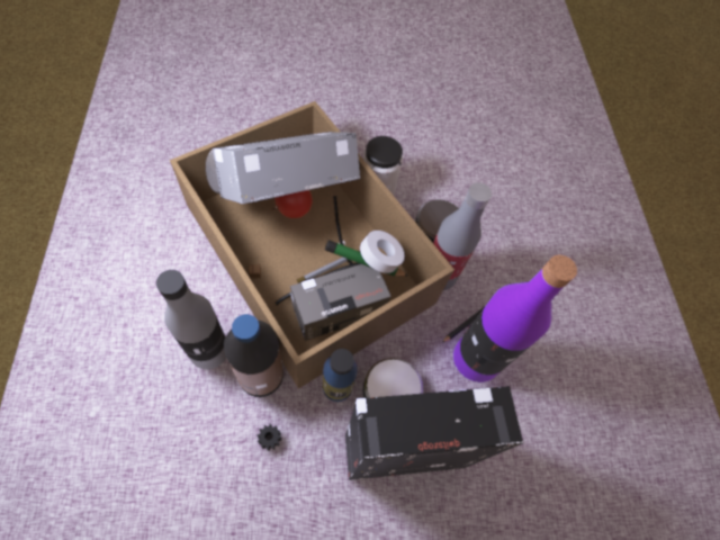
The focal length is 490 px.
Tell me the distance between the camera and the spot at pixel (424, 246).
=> 28.8 inches
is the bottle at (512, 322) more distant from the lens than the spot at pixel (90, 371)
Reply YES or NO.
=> NO
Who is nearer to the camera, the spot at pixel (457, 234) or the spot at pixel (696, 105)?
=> the spot at pixel (457, 234)
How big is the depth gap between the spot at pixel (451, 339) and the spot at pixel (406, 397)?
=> 10.6 inches
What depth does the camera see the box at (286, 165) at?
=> 27.0 inches
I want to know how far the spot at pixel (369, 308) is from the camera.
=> 29.2 inches
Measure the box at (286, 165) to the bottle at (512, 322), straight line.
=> 14.3 inches
